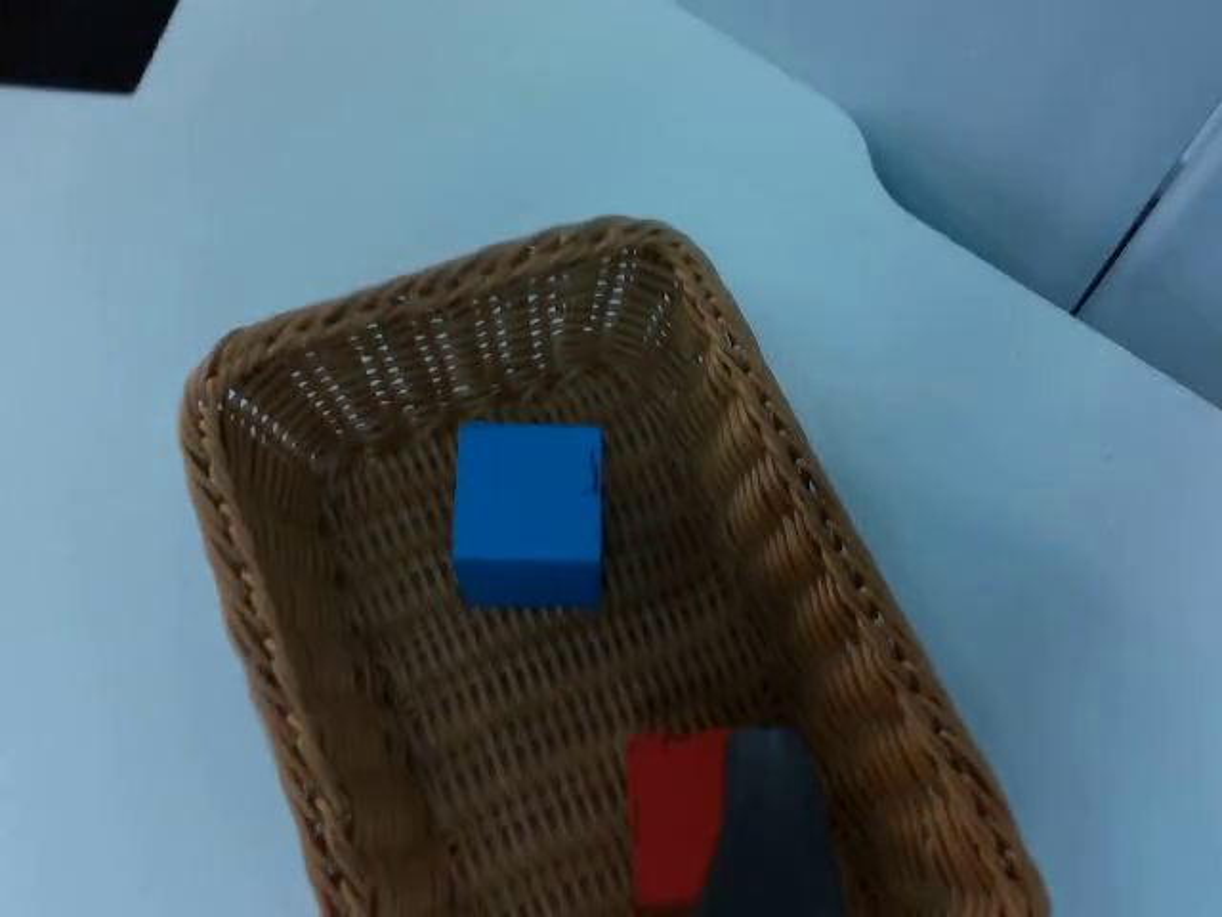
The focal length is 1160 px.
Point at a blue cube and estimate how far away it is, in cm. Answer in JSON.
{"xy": [531, 512], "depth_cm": 38.3}
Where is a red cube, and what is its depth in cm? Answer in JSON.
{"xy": [671, 810], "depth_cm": 34.9}
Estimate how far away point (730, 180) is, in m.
0.52
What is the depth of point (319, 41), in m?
0.54
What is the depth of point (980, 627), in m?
0.44
